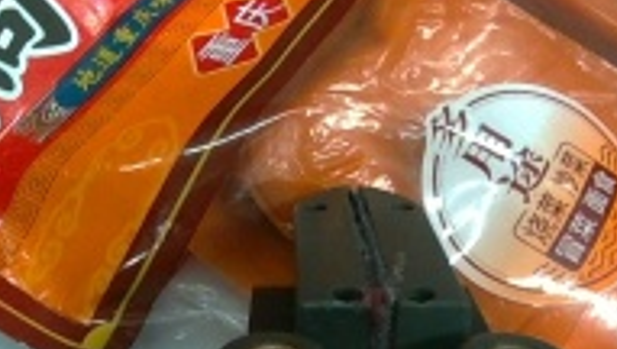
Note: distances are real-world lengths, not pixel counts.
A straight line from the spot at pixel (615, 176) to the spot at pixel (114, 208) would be 7.3 cm long.
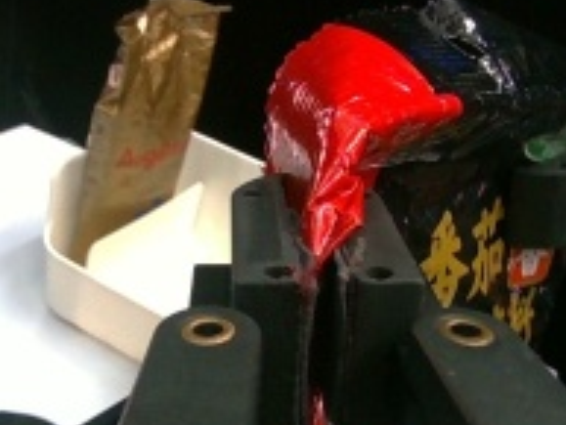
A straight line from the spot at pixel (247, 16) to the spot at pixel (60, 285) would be 94.5 cm long.
